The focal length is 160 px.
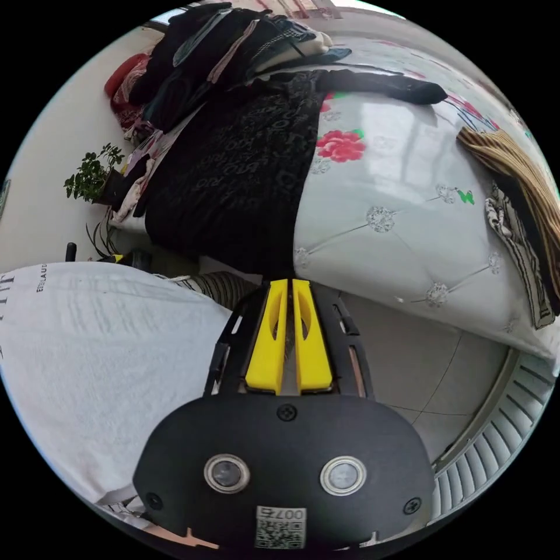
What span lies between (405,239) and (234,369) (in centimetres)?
21.5

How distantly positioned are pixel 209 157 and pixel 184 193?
0.106 meters

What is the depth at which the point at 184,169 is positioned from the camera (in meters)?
0.338

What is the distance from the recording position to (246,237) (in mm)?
265

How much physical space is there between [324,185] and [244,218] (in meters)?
0.134

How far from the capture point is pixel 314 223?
0.665 feet

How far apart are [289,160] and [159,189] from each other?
17.50 inches

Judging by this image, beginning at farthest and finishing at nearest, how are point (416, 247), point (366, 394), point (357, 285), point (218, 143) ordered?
1. point (218, 143)
2. point (357, 285)
3. point (416, 247)
4. point (366, 394)

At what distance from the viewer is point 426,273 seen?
0.150 metres

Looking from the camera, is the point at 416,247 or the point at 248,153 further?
the point at 248,153

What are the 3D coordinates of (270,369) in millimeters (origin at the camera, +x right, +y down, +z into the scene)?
(-4, 35, 63)

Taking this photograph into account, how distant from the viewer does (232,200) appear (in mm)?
260

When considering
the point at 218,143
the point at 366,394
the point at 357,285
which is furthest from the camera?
the point at 218,143

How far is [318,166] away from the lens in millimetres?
202

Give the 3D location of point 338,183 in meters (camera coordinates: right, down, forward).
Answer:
(0.081, -0.140, 0.191)

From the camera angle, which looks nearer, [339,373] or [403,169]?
[339,373]

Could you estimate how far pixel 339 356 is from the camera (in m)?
0.065

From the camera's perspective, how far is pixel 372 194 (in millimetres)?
173

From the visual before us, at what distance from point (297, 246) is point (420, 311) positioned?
19.9cm

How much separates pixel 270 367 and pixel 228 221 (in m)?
0.268

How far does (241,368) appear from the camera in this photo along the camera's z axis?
6.3 centimetres

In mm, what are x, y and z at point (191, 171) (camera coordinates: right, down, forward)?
(-224, -292, 322)

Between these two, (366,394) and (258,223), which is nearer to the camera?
(366,394)
